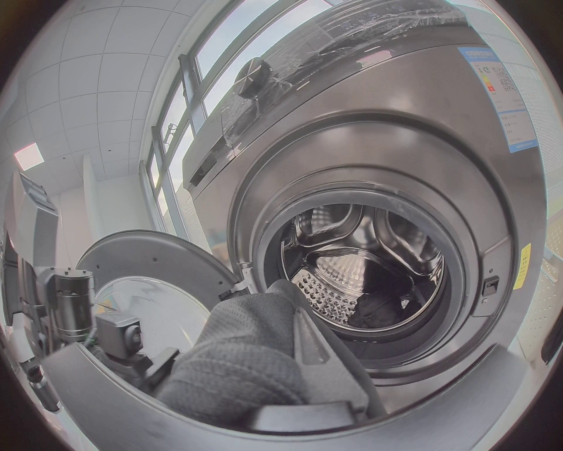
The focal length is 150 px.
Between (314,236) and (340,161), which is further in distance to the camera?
(314,236)

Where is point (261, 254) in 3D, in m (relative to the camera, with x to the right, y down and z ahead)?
(-0.034, 0.050, 0.253)

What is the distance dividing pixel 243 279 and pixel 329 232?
0.308m

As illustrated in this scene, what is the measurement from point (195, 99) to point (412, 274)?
2.116 meters

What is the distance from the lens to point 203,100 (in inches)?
46.62

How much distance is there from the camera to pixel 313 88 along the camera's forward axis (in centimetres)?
12.4

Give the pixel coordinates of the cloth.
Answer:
[247, 352]

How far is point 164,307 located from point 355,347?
37.1 cm

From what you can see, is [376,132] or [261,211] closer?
[376,132]

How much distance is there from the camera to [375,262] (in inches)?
16.34

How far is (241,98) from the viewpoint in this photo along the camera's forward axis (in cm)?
17.3

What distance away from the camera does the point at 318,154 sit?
0.155 metres

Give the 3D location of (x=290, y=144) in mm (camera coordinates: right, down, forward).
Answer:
(10, -94, 166)

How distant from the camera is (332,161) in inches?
5.95

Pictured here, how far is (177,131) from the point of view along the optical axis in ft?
5.082

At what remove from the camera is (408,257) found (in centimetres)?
35.7

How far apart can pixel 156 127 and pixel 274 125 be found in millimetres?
3411

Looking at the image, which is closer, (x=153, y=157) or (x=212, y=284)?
(x=212, y=284)
